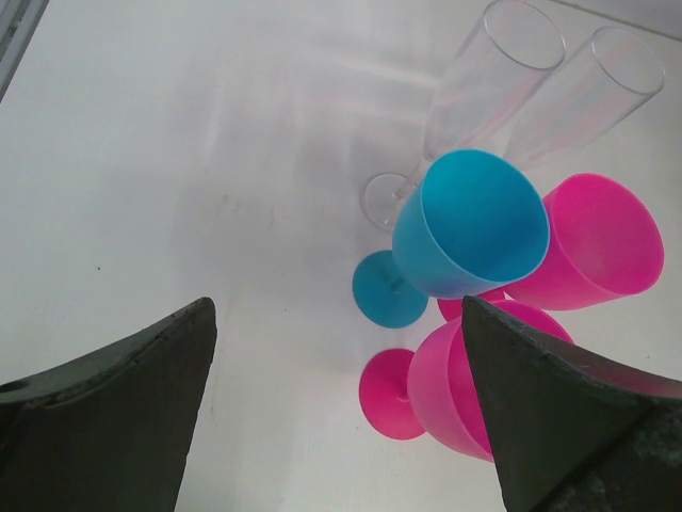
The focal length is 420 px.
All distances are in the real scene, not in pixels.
Kindly provide the distance between the spot at (230, 105) and the spot at (135, 22).
Answer: 0.135 metres
The spot at (211, 116) — depth?
Answer: It's 0.406 metres away.
How far is the spot at (290, 470) from the spot at (528, 165)?
Answer: It comes to 0.304 metres.
How far away does the spot at (528, 165) sit from the point where this was shot?
Answer: Approximately 0.334 metres.
Depth estimate for the spot at (578, 235), please.
Answer: Roughly 0.300 metres.
What's the extra depth of the spot at (135, 22) beyond the spot at (518, 483)?
Answer: 0.322 metres more distance.
